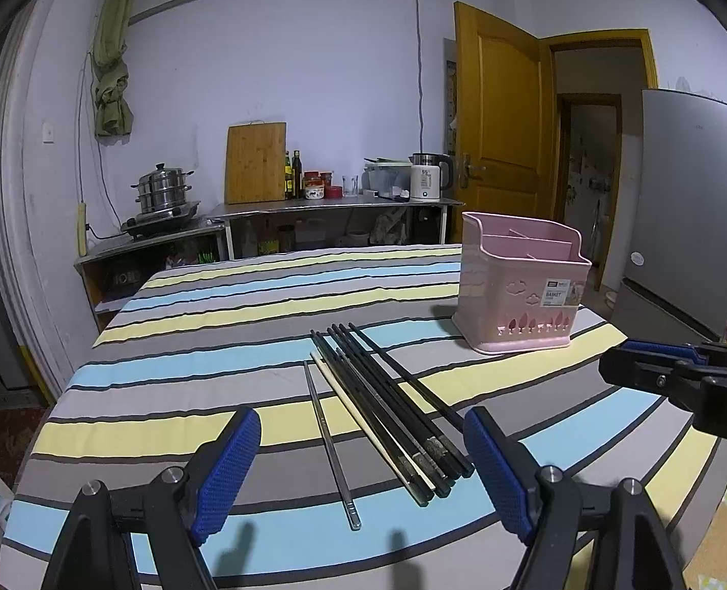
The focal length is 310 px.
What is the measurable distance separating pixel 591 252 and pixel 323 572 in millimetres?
4288

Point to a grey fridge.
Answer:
(693,215)

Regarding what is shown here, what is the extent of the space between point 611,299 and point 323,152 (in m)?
2.616

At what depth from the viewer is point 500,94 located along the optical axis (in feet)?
4.560

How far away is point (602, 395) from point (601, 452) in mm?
83

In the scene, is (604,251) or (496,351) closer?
(496,351)

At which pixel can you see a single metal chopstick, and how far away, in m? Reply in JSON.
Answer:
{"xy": [329, 439], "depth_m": 0.218}

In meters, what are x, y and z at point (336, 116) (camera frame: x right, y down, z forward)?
(-0.149, -1.013, 1.550)

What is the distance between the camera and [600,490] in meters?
0.055

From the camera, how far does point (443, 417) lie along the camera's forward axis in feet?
0.780

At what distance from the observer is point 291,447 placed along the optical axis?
20.9 cm

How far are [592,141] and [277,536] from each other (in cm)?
415.5

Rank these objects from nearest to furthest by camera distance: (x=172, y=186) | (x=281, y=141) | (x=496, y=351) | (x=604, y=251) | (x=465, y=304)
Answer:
(x=496, y=351), (x=465, y=304), (x=172, y=186), (x=281, y=141), (x=604, y=251)

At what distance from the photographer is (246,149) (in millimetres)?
1439

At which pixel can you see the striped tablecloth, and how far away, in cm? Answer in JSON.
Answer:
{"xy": [214, 337], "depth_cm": 34.8}

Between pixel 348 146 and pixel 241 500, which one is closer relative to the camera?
pixel 241 500

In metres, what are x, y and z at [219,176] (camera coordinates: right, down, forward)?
(-0.771, -0.656, 1.476)

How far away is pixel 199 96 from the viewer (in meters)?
1.261

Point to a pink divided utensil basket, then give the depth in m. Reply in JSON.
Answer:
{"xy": [520, 297], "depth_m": 0.302}

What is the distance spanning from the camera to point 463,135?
4.729ft

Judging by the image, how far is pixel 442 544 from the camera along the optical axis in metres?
0.137
